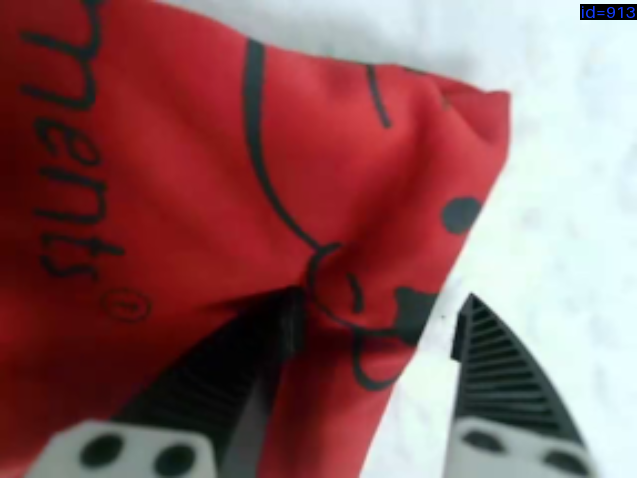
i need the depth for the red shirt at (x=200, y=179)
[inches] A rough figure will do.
4
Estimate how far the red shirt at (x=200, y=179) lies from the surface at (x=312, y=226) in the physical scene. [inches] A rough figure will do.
1
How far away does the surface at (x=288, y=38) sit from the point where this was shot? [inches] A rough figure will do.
4
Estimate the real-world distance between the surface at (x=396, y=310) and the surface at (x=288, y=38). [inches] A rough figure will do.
3
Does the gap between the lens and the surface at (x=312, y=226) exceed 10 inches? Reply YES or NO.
NO
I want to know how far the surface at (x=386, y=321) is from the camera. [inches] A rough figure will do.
5
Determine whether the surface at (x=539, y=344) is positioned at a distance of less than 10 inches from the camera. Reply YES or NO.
YES
